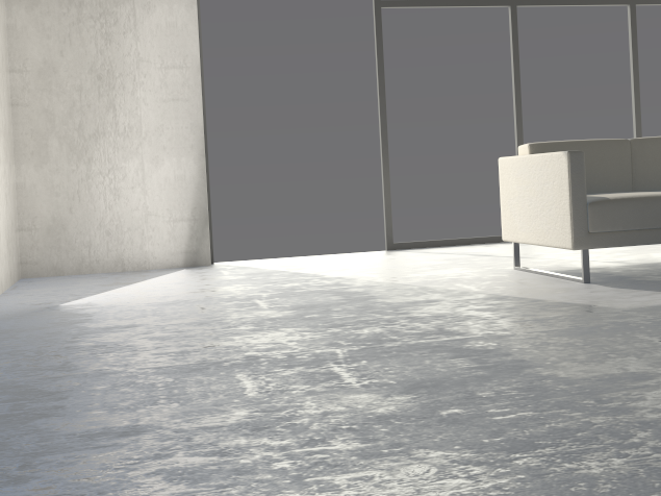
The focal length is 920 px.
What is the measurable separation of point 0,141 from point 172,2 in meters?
1.48

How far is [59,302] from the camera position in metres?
4.45

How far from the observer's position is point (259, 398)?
2.24 metres

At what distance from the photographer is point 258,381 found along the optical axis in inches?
95.6

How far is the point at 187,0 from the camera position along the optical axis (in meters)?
5.98

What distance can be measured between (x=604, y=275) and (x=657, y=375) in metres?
2.18

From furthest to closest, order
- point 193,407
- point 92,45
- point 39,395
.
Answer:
point 92,45 → point 39,395 → point 193,407

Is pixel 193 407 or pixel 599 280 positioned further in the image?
pixel 599 280

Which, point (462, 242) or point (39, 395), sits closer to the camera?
point (39, 395)

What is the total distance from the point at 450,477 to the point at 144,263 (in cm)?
466

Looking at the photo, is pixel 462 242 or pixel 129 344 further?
pixel 462 242

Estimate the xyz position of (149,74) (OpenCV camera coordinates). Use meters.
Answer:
(-1.18, -1.13, 5.95)

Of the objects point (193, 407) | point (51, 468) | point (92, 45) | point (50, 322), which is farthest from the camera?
point (92, 45)

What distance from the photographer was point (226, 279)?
16.8 feet

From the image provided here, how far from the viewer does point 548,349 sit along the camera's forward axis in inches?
104

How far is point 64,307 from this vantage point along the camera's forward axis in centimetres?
424

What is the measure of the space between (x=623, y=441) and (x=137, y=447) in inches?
37.0

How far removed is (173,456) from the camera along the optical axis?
5.90 feet

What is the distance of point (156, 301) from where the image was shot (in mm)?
4286

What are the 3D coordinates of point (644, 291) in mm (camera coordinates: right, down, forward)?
(1275, 174, 3750)

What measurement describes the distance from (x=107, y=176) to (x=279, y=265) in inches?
49.2

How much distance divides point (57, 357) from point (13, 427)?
0.87m

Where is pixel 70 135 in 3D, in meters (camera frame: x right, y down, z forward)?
(-1.66, -0.71, 5.87)
